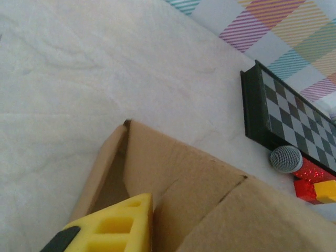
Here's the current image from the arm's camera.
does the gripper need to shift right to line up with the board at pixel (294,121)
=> Yep.
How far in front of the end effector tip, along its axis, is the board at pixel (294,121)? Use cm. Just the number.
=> 32.4
